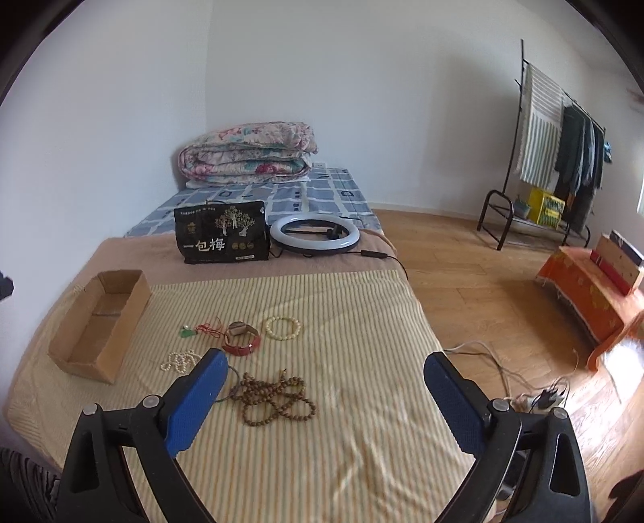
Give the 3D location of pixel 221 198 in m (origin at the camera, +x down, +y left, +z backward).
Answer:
(-0.374, 0.472, -1.022)

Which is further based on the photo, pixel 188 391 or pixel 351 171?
pixel 351 171

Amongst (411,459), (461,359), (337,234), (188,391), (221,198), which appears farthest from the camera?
(221,198)

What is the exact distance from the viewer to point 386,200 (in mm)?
1799

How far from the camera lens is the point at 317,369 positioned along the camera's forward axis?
1.177ft

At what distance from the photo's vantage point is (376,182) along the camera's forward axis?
1.713m

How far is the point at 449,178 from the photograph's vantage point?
1.678m

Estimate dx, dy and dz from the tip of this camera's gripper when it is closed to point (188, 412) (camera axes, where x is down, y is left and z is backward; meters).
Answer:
(0.010, 0.049, 0.061)

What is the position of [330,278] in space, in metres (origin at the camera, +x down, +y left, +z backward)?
(-0.002, -0.014, -0.538)

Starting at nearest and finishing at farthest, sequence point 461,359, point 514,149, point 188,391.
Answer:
point 188,391 < point 461,359 < point 514,149

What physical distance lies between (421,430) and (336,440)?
0.384 feet

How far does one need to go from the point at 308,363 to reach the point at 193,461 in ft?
0.754

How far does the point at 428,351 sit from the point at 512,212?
4.999ft

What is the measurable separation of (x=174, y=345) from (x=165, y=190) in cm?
104.8

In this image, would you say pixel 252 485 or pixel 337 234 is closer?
pixel 252 485

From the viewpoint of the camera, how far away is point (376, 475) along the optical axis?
22.7cm

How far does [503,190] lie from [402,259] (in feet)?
3.331

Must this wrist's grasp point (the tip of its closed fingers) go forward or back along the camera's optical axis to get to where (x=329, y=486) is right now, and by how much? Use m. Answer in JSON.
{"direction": "forward", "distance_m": 0.088}

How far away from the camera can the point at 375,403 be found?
312 mm

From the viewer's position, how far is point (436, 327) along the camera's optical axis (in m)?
0.876

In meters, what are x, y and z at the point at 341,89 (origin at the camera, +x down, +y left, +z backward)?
(-1.277, -0.115, -1.294)

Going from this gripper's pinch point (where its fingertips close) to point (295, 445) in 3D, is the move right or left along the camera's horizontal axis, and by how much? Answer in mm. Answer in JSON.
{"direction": "left", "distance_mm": 38}

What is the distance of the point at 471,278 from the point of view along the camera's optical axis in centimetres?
115.6

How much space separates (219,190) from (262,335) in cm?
99.7

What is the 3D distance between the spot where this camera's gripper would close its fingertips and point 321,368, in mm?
251

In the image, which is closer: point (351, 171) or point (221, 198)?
point (221, 198)

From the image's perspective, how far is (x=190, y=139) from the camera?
118.2cm
